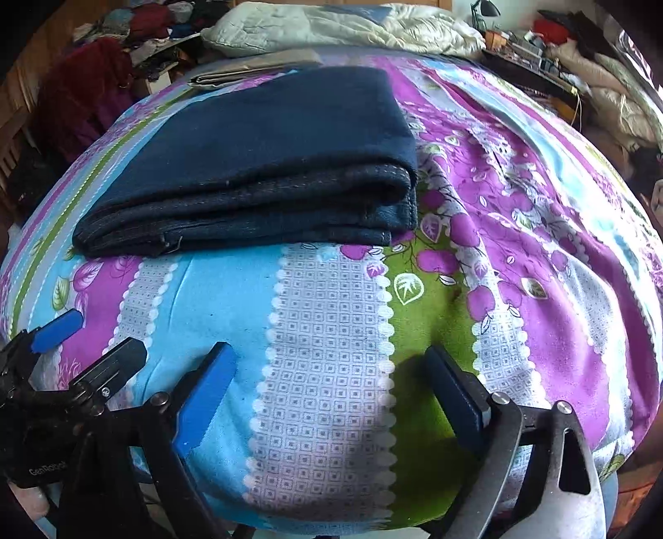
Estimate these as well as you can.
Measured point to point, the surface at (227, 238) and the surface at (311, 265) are 5.6 cm apart.
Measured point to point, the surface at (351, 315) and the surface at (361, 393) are 4.0 cm apart.
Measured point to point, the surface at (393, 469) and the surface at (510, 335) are 9.4 cm apart.
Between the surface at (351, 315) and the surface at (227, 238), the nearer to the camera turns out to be the surface at (351, 315).
